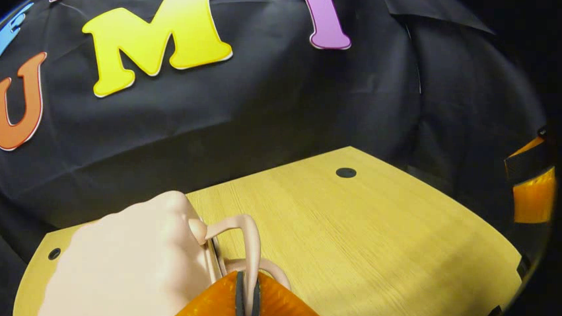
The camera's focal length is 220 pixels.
Input: Camera distance of the wooden table at pixel (389, 256)? Use centimetres. A rough figure will do.
Output: About 27 centimetres
Input: Which is closer to the camera if you compare the spot at (293, 147) and the spot at (135, 59)?
Output: The spot at (135, 59)
Input: With the spot at (261, 190) as zero, what's the depth of the spot at (375, 137)? Use centimetres. A rough figure will do.
Output: About 18 centimetres
Input: Work out how far the spot at (223, 98) is from the camera's viewpoint. Use centimetres. A rough figure will do.
Output: About 46 centimetres
Input: The spot at (342, 311) and the spot at (209, 197): which of them is farther from the lens?
Output: The spot at (209, 197)
